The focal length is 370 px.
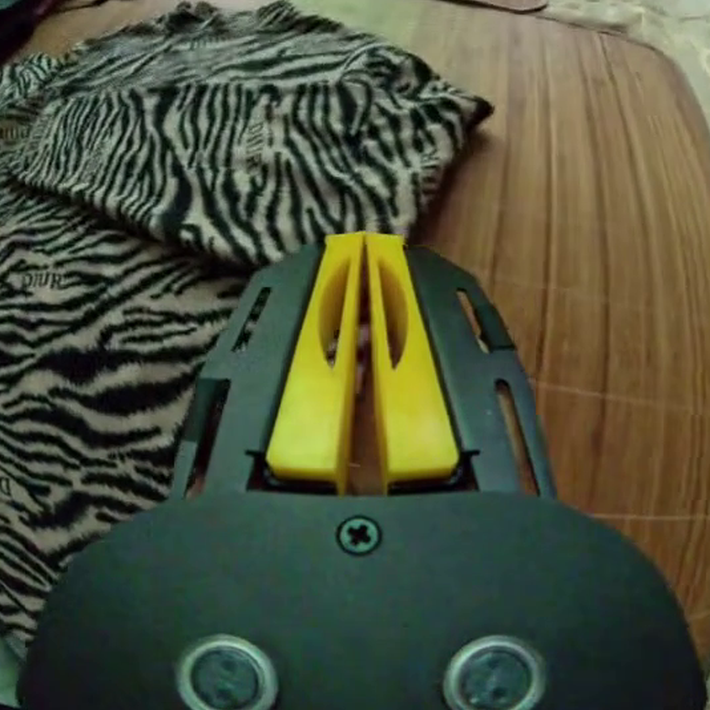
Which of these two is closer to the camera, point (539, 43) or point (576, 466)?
point (576, 466)

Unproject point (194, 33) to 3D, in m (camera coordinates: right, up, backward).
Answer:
(-0.202, 0.365, -0.305)

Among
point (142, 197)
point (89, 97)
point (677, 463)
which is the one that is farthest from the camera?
point (89, 97)

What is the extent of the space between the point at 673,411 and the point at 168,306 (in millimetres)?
333

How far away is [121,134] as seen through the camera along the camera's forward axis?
10.61 inches

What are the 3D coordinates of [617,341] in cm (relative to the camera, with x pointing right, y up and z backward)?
(16.6, 0.0, -20.3)

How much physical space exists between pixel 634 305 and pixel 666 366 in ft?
0.154

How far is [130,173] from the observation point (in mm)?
252

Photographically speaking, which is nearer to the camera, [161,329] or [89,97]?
[161,329]

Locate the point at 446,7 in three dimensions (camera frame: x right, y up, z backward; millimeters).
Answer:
(109, 401, -299)

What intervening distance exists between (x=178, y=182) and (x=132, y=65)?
0.831ft

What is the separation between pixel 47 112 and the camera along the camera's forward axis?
0.982 ft

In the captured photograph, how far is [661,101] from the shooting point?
243 millimetres

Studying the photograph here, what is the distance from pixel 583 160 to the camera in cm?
23.7

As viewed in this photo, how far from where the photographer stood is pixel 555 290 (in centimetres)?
21.6

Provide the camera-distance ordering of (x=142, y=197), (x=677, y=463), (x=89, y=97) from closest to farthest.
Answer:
1. (x=677, y=463)
2. (x=142, y=197)
3. (x=89, y=97)

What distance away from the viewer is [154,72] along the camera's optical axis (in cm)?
29.8

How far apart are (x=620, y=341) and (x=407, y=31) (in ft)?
1.198

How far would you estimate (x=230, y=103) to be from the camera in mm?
264

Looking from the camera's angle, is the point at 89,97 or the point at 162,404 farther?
the point at 89,97

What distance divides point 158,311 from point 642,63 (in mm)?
558

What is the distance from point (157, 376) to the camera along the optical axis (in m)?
0.218

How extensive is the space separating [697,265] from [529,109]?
0.642ft
